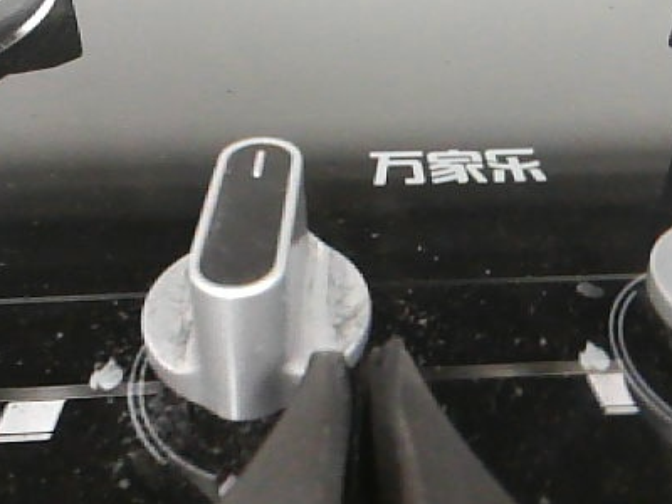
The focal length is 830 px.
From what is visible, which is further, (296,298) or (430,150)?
(430,150)

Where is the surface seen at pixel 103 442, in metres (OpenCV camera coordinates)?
(-0.043, 0.035, 0.160)

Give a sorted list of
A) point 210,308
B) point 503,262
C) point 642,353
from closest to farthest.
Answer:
1. point 210,308
2. point 642,353
3. point 503,262

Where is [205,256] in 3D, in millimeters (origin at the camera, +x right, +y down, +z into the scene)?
(-21, 1, 136)

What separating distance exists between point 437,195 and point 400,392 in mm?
125

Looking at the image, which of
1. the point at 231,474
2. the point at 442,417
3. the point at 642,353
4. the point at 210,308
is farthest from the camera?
the point at 642,353

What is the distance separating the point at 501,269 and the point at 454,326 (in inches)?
0.90

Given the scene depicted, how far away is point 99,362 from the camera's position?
17.5cm

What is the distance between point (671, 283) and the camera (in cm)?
16.3

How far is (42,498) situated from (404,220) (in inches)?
4.05

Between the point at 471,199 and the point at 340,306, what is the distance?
0.238 feet

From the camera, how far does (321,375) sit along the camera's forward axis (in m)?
0.103

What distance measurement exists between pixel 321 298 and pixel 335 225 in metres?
0.055

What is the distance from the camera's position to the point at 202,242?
0.453ft

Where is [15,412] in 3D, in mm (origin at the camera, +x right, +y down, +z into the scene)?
(-61, 30, 166)

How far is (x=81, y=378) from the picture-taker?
0.172m

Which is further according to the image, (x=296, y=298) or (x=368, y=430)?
(x=296, y=298)

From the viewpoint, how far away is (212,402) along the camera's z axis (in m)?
0.145

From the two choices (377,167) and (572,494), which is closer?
(572,494)

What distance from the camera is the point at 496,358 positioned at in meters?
0.175

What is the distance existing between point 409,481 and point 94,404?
0.332 ft

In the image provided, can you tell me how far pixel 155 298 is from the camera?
0.533 ft

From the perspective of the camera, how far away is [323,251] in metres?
0.165
